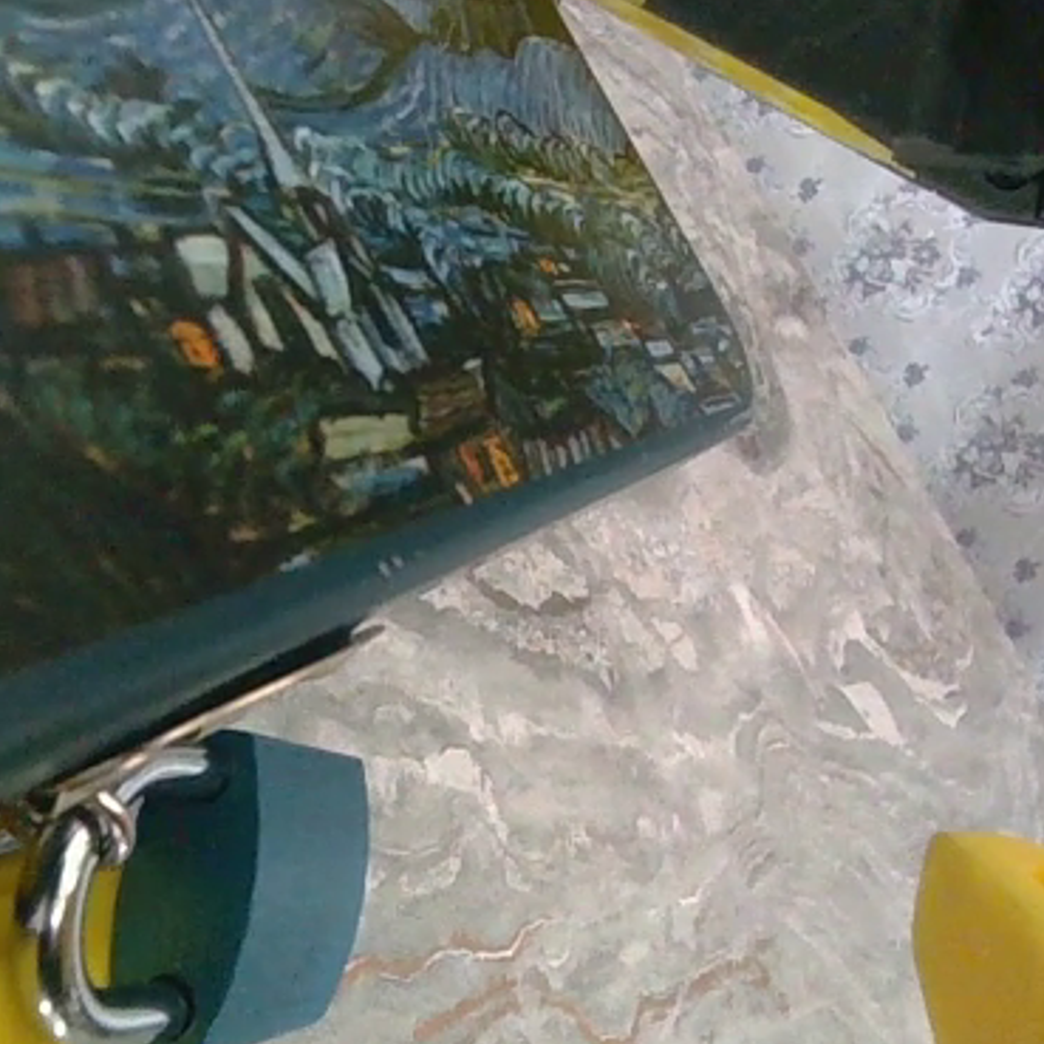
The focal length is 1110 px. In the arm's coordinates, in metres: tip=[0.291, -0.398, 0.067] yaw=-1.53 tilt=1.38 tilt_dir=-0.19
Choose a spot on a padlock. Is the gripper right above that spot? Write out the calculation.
Padlock: at (210, 901)
Where the gripper would land: (167, 1040)
Gap right in the picture ≈ -0.023 m, after correcting for the viewing angle (in raw pixels, the point is right of the landing spot)
Gap up in the picture ≈ -0.005 m, after correcting for the viewing angle (in raw pixels, the point is above the landing spot)
Picture right, in the arm's axes = (cos(yaw), sin(yaw)) = (cos(-1.53), sin(-1.53)) = (0.041, -0.999)
Picture up, in the arm's axes = (-sin(yaw), cos(yaw)) = (0.999, 0.041)
Move = gap right × picture right + gap up × picture up = -0.023 × (0.041, -0.999) + (-0.005) × (0.999, 0.041) = (-0.006, 0.023) m
Target = tip + move = (0.291, -0.398) + (-0.006, 0.023) = (0.285, -0.375) m
Length of the move = √((-0.006)² + 0.023²) = 0.024 m
Lined up (within 0.02 m)? 0.024 ≥ 0.02, so no
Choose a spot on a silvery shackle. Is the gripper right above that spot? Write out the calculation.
Silvery shackle: at (69, 929)
Where the gripper would land: (167, 1040)
Gap right in the picture ≈ -0.035 m
Gap up in the picture ≈ -0.013 m, after correcting for the viewing angle (in raw pixels, the point is above the landing spot)
Picture right, in the arm's axes = (cos(yaw), sin(yaw)) = (cos(-1.53), sin(-1.53)) = (0.041, -0.999)
Picture up, in the arm's axes = (-sin(yaw), cos(yaw)) = (0.999, 0.041)
Move = gap right × picture right + gap up × picture up = -0.035 × (0.041, -0.999) + (-0.013) × (0.999, 0.041) = (-0.014, 0.034) m
Target = tip + move = (0.291, -0.398) + (-0.014, 0.034) = (0.277, -0.364) m
Length of the move = √((-0.014)² + 0.034²) = 0.037 m
Lined up (within 0.02 m)? 0.037 ≥ 0.02, so no
